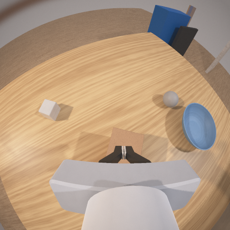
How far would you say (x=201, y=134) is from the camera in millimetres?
321

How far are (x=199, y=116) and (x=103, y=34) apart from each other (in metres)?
2.532

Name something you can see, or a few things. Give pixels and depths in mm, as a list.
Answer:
- block [49, 109]: 273 mm
- bowl [198, 126]: 334 mm
- ball [170, 99]: 316 mm

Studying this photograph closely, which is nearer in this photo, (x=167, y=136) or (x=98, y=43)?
(x=167, y=136)

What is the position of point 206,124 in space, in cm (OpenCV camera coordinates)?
(33.5, 3.5, 32.3)

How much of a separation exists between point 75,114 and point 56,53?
81.01 inches

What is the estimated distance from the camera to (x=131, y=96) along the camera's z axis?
0.361 metres

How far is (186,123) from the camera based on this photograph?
1.097 feet

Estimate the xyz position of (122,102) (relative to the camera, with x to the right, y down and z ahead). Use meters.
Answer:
(0.022, -0.039, 0.348)

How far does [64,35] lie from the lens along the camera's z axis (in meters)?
2.023

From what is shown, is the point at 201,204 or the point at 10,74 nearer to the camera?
the point at 201,204

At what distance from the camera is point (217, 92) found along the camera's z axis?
1.721 m

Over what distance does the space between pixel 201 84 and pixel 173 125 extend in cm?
32.4

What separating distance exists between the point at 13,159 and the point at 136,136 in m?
0.375

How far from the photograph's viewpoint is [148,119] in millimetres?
332

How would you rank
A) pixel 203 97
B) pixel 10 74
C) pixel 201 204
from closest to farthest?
1. pixel 201 204
2. pixel 203 97
3. pixel 10 74

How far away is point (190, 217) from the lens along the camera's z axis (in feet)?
0.672

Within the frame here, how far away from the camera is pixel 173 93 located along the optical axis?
1.037 feet
